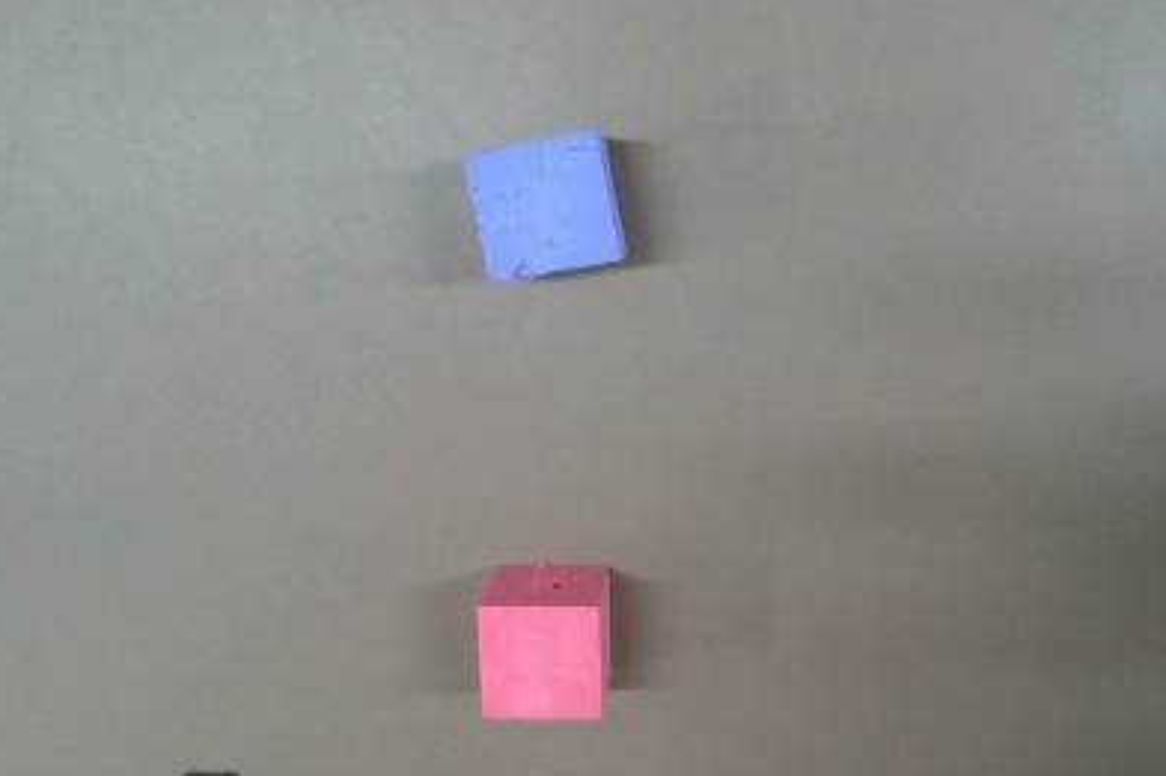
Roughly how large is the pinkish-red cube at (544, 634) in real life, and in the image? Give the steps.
Physical size ~ 7.8 cm
Opposite edges: (544, 566), (544, 720)
Apparent size = 720 - 566 = 154 px
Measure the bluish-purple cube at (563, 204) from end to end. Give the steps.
Physical size ~ 6.5 cm
Opposite edges: (476, 222), (616, 194)
Apparent size = sqrt((616 - 476)**2 + (222 - 194)**2) = 143 px
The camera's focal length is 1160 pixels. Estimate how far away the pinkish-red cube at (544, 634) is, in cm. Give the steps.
Depth = focal length * physical size / apparent size = 1160 * 7.8 / 154 = 58.8 cm
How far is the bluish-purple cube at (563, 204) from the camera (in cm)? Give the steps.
Depth = focal length * physical size / apparent size = 1160 * 6.5 / 143 = 52.7 cm
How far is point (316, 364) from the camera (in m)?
0.595
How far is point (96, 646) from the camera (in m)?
0.627
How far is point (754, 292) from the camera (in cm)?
58.4
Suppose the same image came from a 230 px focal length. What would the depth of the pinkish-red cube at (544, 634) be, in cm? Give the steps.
Depth = focal length * physical size / apparent size = 230 * 7.8 / 154 = 11.6 cm
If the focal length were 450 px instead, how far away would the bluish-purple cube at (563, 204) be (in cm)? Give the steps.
Depth = focal length * physical size / apparent size = 450 * 6.5 / 143 = 20.5 cm
